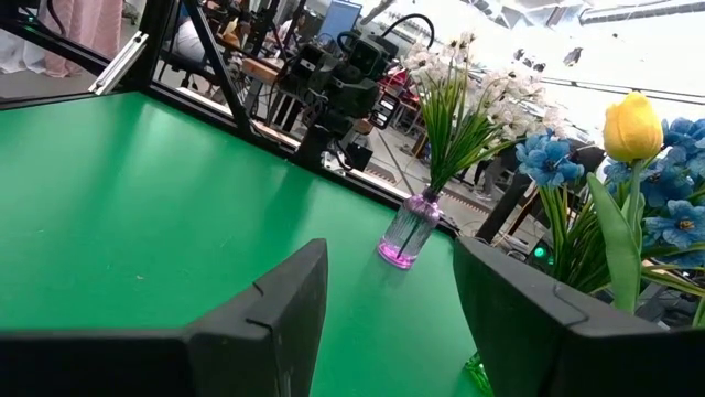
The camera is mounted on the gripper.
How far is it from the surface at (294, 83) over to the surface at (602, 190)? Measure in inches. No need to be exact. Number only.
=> 20
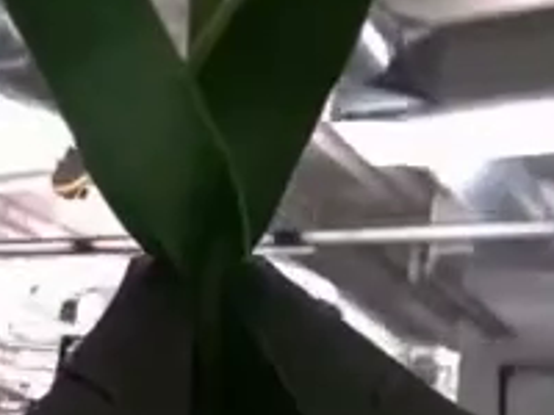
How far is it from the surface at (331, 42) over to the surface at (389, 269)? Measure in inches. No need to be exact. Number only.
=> 192
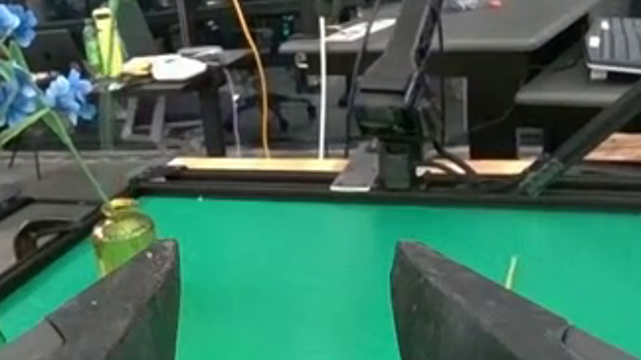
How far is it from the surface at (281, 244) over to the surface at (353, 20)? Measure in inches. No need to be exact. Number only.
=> 26
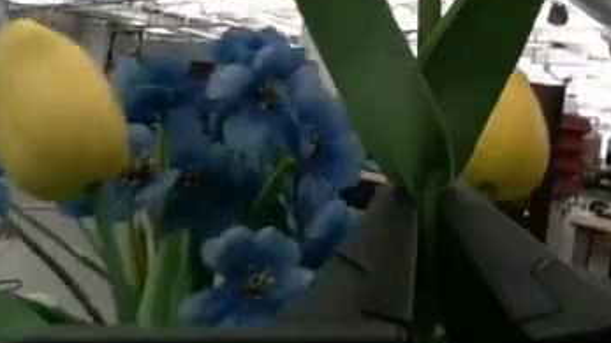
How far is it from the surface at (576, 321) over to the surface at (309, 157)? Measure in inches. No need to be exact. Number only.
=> 5
